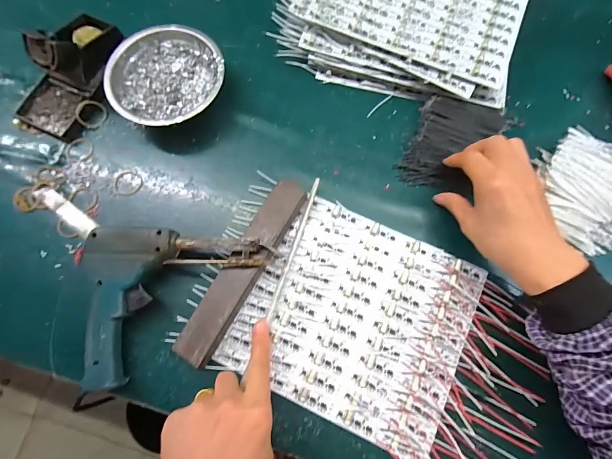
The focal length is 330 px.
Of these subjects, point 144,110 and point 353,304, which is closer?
point 353,304

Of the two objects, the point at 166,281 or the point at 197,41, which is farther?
the point at 197,41

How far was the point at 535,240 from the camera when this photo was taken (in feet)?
0.87

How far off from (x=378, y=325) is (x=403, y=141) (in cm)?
21.1

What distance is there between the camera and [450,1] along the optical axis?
0.38 m

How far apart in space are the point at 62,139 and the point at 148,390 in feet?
0.94

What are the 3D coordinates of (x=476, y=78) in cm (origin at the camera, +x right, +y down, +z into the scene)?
(18.8, -16.6, 35.8)

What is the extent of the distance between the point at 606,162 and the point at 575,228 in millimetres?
87

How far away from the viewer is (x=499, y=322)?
0.32 m

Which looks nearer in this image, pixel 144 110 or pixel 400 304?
pixel 400 304

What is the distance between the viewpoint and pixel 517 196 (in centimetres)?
27.2

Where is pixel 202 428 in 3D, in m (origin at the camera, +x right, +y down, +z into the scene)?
(-0.073, 0.141, 0.230)

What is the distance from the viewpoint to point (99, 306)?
30.2 centimetres

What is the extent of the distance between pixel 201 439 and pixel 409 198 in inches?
11.70

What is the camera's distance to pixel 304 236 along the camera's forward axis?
35.0 cm

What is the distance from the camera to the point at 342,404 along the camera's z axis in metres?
0.31

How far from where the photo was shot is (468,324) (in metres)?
0.33

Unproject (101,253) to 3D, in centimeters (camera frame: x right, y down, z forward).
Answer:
(-19.4, 2.3, 30.8)

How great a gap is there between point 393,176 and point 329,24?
0.18 meters

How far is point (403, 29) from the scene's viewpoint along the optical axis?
0.37 meters

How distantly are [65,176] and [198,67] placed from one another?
0.633 feet
